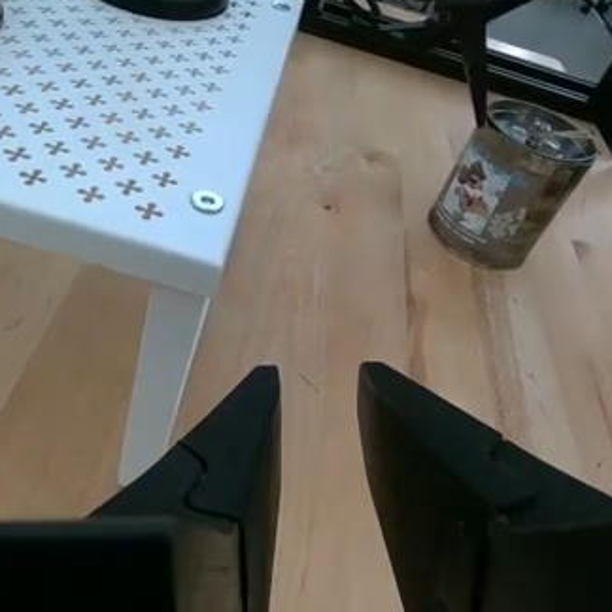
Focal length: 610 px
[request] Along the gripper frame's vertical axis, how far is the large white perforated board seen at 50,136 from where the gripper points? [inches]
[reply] Up by 1.3 inches
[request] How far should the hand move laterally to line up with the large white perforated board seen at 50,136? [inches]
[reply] Left by 2.8 inches
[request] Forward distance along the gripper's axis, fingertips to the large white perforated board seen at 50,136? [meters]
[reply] 0.082 meters
